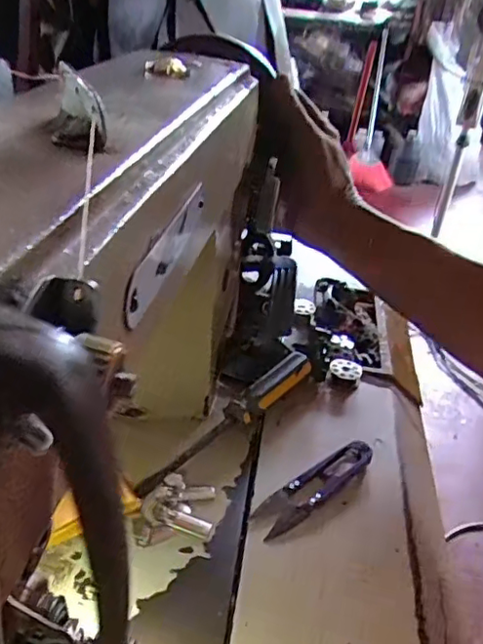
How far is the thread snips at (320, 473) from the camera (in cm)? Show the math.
Edges: (251, 519), (363, 441)
Real span ≈ 8.4 cm
Span in pixels = √((363 - 251)² + (519 - 441)²) = 136 px
Focal length ≈ 590 px
Depth = focal length × real span / span in pixels = 590 × 8.4 / 136 = 36.4 cm
